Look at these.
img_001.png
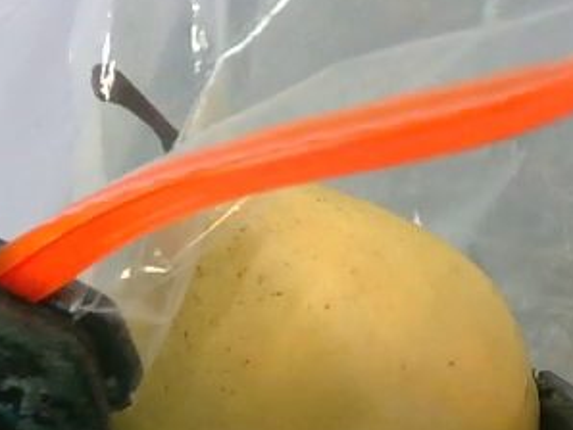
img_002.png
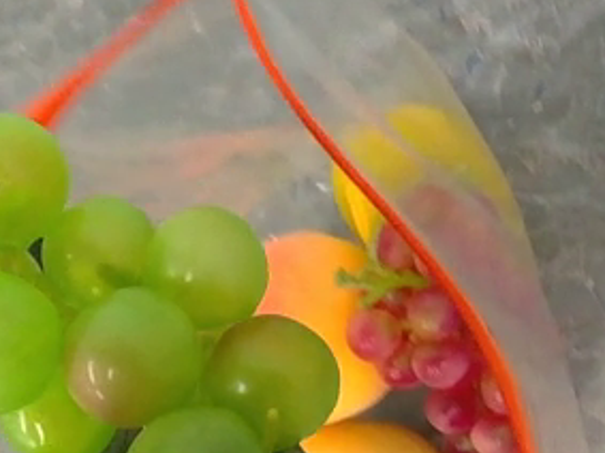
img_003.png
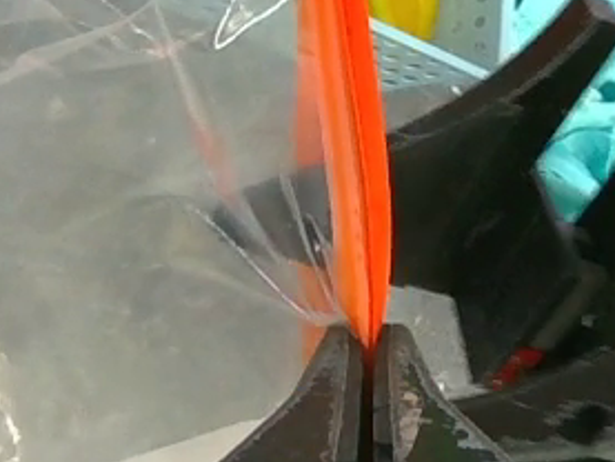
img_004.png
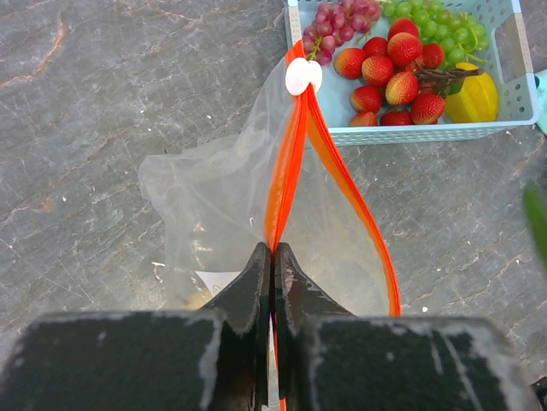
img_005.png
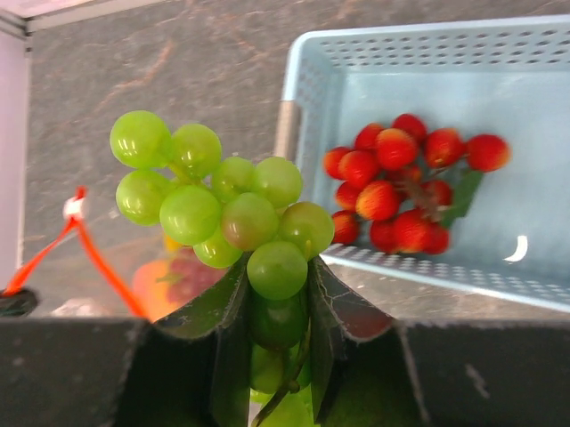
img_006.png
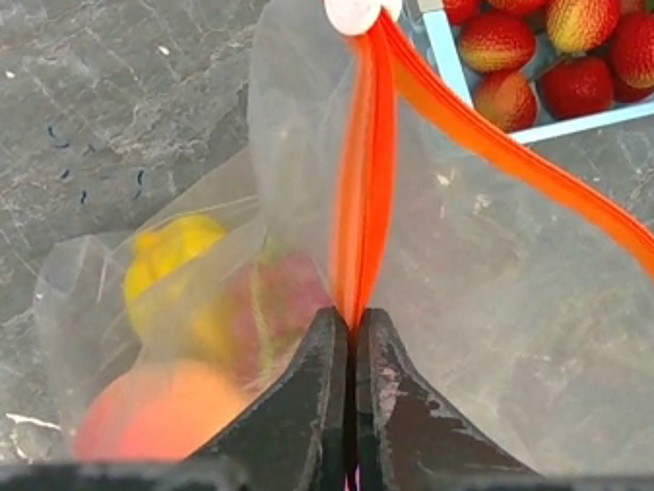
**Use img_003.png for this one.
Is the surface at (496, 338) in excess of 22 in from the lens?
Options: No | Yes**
No

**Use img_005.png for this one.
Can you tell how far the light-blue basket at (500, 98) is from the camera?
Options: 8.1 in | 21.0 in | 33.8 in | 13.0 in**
13.0 in

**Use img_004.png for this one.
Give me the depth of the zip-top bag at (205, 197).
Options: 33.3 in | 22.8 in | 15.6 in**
15.6 in

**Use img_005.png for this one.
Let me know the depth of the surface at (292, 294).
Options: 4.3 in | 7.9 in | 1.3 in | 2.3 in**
4.3 in

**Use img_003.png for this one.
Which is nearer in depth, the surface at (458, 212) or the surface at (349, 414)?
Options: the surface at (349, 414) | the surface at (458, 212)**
the surface at (349, 414)

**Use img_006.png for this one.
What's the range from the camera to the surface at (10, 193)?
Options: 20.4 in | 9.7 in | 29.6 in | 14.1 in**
14.1 in

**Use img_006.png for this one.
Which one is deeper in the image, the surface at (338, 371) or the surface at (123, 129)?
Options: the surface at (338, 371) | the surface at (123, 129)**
the surface at (123, 129)

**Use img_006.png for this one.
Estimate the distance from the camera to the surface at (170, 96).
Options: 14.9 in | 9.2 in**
14.9 in

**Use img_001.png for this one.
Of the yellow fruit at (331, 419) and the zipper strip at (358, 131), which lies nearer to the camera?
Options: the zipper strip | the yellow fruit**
the zipper strip

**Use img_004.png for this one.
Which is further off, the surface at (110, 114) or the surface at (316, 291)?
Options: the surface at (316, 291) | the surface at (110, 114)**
the surface at (110, 114)

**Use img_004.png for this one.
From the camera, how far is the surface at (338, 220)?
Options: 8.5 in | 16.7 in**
16.7 in

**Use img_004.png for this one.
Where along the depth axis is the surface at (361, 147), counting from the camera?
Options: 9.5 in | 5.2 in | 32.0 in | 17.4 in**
17.4 in

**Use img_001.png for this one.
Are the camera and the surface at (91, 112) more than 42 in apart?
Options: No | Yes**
No

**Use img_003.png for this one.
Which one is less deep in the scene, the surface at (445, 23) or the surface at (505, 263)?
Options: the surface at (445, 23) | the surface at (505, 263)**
the surface at (505, 263)

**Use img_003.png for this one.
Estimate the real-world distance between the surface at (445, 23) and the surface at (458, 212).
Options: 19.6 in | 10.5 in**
10.5 in

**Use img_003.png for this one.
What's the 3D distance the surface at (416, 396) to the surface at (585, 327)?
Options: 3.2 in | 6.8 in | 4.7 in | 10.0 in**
4.7 in

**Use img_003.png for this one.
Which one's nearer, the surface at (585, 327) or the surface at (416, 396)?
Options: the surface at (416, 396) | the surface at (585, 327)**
the surface at (416, 396)

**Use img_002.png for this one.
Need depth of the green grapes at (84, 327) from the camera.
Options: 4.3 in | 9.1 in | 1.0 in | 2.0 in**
4.3 in

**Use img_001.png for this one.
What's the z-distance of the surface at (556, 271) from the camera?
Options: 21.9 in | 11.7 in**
11.7 in

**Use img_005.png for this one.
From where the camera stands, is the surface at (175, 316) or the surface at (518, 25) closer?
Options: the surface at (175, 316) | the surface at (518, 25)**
the surface at (175, 316)

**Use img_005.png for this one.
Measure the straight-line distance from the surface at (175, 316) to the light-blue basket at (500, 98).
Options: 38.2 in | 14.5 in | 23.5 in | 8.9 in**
14.5 in

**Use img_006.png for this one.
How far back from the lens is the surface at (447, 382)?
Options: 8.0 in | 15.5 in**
15.5 in

